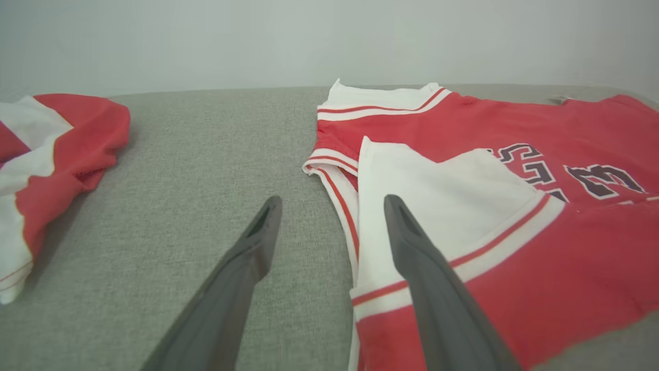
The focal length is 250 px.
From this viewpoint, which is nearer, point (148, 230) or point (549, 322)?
point (549, 322)

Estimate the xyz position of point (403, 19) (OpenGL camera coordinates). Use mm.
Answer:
(134, 321, -448)

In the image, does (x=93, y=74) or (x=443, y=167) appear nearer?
(x=443, y=167)

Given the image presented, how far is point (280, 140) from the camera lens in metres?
0.23

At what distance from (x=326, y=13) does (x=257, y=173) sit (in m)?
0.37

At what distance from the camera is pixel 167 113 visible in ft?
0.88

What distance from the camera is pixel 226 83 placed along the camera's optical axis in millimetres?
477

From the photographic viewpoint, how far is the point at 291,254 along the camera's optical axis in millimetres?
156

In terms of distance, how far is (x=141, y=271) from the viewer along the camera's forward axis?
0.15 meters

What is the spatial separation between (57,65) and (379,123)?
22.28 inches

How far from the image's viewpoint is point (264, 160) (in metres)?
0.21

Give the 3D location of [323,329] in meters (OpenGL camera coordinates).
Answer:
(-0.003, -0.070, -0.131)

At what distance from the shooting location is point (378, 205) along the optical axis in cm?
17.9

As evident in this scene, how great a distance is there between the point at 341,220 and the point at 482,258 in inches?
3.57

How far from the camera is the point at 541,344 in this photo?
0.410ft

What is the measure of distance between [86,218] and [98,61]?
1.376 feet

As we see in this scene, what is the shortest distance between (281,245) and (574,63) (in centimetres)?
79.1

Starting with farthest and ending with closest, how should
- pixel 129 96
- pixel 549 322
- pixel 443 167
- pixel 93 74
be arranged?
pixel 93 74 > pixel 129 96 > pixel 443 167 > pixel 549 322

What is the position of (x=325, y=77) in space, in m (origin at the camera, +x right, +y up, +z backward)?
(-0.008, 0.238, -0.497)

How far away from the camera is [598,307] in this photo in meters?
0.13

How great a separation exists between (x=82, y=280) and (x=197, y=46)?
1.408ft

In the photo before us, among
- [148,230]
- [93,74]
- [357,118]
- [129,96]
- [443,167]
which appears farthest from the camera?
[93,74]

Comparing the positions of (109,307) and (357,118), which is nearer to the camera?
(109,307)
